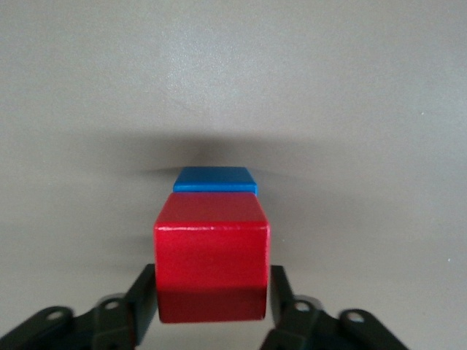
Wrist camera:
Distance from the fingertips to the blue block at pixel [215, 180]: 2.3 inches.
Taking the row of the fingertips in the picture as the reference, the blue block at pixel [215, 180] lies above it.
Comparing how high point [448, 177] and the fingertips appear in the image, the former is higher.
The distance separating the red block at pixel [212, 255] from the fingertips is 1.9 inches.
